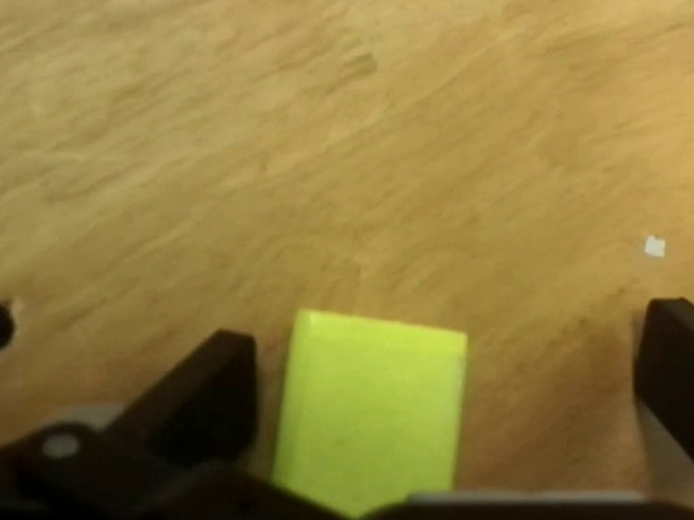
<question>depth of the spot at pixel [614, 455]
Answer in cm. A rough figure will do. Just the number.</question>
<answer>16</answer>
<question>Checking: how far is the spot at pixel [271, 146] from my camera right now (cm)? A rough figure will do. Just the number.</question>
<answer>15</answer>
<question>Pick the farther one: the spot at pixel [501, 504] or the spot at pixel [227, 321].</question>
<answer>spot at pixel [227, 321]</answer>
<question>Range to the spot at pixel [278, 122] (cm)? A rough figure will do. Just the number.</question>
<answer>15</answer>
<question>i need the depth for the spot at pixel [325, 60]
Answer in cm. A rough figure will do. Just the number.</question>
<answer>16</answer>
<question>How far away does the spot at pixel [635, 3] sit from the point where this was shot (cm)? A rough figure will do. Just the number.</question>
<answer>17</answer>
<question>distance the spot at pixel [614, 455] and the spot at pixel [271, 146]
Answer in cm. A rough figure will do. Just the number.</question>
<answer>9</answer>
